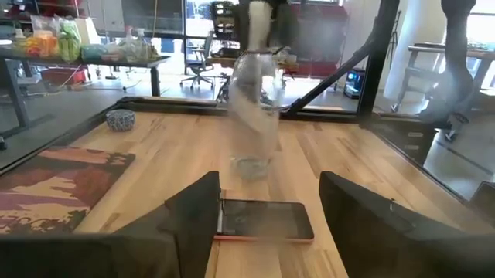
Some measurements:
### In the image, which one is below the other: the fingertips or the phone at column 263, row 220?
the phone at column 263, row 220

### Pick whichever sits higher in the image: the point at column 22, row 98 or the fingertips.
the point at column 22, row 98

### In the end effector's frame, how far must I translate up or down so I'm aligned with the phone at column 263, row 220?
159mm down

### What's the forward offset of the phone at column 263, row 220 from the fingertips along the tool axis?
roughly 184mm

